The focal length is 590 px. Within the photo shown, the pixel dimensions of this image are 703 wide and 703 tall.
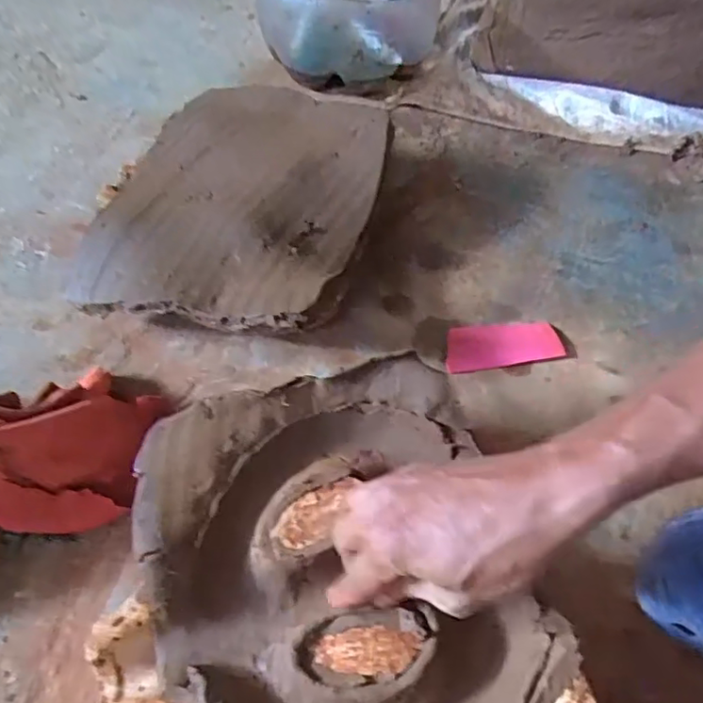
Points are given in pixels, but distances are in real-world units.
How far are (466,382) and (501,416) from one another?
0.043 meters

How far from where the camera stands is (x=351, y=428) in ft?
1.459

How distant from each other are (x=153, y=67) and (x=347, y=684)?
0.810 metres

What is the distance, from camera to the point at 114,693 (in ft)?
1.173

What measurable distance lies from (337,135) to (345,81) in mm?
217

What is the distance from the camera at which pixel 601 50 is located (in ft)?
2.461

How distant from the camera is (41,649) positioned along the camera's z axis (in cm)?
40.6

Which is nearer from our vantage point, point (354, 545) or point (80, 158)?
point (354, 545)

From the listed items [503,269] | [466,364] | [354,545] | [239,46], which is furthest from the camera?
[239,46]

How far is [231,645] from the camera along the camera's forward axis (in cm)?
37.4

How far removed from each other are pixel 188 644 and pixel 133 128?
628 millimetres

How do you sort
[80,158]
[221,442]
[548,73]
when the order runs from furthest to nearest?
1. [548,73]
2. [80,158]
3. [221,442]

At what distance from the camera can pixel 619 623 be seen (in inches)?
16.46

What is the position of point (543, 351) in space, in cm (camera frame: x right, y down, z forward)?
(18.0, 0.0, 55.1)

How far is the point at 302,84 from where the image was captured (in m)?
0.796

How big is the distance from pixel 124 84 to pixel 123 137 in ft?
0.402

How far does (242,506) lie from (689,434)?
278 mm

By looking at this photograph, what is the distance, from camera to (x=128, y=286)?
50.4cm

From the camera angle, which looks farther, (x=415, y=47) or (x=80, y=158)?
(x=415, y=47)

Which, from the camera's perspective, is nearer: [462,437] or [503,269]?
[462,437]

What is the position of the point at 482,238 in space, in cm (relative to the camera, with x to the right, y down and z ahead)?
(14.5, -12.4, 65.0)

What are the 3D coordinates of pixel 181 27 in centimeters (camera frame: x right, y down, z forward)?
(-26.1, -49.6, 90.2)

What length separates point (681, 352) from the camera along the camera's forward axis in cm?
54.9
